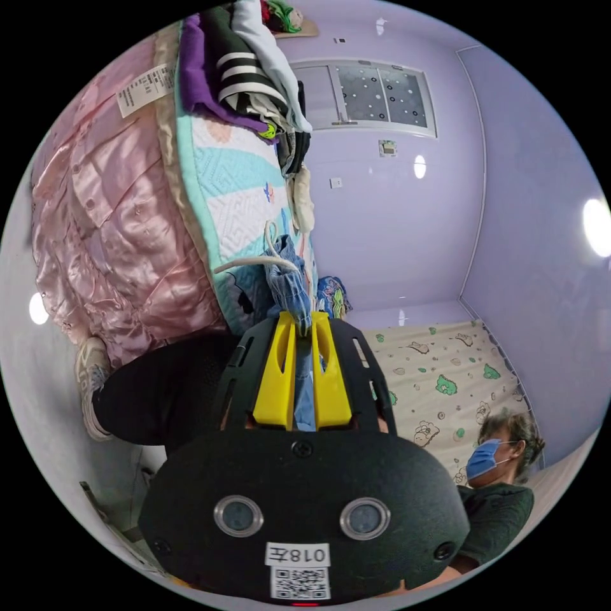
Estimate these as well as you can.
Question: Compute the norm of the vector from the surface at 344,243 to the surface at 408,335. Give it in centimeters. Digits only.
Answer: 162

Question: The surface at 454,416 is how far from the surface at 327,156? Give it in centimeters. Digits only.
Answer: 327

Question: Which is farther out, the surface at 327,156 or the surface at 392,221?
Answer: surface at 392,221

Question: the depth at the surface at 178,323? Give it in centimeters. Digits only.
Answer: 28

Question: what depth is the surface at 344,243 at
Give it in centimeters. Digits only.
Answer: 232

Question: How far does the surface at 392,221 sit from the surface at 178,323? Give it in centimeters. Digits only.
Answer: 258

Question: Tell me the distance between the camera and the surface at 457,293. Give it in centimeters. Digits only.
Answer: 276

